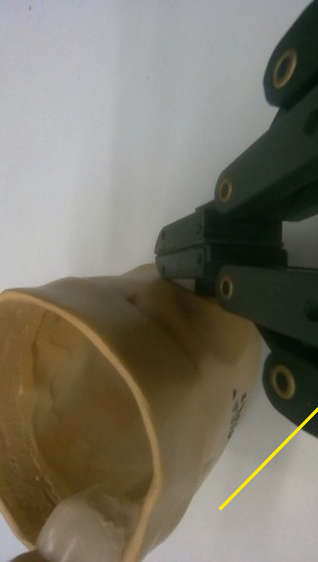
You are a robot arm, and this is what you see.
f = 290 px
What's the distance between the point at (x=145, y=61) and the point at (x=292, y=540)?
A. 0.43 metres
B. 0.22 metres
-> B. 0.22 metres
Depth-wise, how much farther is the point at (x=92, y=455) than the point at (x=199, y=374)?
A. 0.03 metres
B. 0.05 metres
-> A. 0.03 metres
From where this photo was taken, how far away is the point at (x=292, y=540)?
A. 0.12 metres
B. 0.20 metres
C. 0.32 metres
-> A. 0.12 metres
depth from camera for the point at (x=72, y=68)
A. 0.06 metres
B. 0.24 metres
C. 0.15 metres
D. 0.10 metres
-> C. 0.15 metres
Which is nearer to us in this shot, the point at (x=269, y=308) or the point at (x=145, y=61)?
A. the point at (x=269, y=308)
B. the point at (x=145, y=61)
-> A. the point at (x=269, y=308)
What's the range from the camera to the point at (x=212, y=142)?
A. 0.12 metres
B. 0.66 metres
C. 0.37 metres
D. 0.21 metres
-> A. 0.12 metres
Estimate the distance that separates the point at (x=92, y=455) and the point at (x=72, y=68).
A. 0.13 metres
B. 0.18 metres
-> B. 0.18 metres
